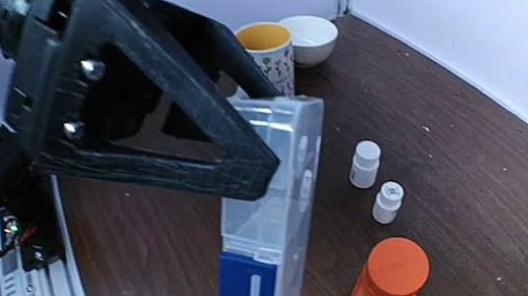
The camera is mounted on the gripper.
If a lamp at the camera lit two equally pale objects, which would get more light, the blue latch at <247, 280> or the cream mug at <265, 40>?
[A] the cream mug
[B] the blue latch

B

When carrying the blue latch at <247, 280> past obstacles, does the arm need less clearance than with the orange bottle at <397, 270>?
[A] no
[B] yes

B

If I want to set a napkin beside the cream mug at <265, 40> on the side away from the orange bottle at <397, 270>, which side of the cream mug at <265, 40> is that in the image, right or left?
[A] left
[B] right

A

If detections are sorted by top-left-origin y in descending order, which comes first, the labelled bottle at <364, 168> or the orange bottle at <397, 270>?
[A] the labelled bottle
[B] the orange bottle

B

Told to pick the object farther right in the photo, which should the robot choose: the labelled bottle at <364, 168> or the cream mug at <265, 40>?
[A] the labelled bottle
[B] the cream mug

A

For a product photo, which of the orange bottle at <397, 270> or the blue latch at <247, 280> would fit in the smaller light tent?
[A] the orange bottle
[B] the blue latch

B

